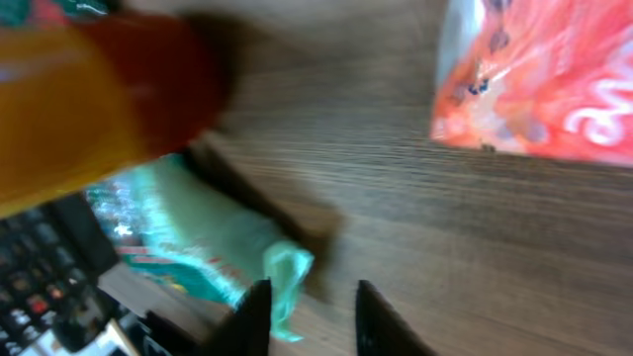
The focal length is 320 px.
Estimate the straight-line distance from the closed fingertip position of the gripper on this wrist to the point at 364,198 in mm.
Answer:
53

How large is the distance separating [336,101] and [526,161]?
6.5 cm

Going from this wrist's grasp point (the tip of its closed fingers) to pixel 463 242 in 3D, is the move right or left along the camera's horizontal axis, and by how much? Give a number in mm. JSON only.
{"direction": "right", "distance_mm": 56}

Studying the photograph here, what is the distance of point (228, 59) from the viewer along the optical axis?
142 mm

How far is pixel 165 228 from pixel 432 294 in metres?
0.136

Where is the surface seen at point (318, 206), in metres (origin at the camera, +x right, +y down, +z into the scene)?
(0.003, 0.014, 0.154)

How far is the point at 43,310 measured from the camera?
1.292 ft

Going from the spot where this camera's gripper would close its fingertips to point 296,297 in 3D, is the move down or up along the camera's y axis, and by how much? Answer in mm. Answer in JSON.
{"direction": "down", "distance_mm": 26}

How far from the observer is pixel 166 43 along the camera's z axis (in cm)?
12.2

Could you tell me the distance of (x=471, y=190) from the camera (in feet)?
0.351

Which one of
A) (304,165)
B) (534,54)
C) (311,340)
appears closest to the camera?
(534,54)

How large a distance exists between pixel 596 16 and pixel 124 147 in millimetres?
138

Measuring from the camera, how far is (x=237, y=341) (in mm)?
60

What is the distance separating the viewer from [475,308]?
0.424 ft

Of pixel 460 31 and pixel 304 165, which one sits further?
pixel 304 165

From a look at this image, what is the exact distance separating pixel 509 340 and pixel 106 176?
170 millimetres

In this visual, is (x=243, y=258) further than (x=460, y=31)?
Yes

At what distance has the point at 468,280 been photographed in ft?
0.410

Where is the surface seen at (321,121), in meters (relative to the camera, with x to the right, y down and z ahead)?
(0.003, -0.022, 0.129)

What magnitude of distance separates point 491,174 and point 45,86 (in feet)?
0.452

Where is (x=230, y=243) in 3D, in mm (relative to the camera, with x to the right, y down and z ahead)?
(-41, 33, 159)

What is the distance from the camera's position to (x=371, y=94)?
111 millimetres

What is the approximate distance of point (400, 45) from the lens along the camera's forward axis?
98 millimetres

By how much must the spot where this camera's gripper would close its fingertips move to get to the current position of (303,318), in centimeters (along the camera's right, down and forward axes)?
(-0.7, 6.1, 12.2)

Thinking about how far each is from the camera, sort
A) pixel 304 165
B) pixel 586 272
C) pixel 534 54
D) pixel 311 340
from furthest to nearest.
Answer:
1. pixel 311 340
2. pixel 304 165
3. pixel 586 272
4. pixel 534 54

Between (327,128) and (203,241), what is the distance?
0.274 ft

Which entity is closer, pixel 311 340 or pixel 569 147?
pixel 569 147
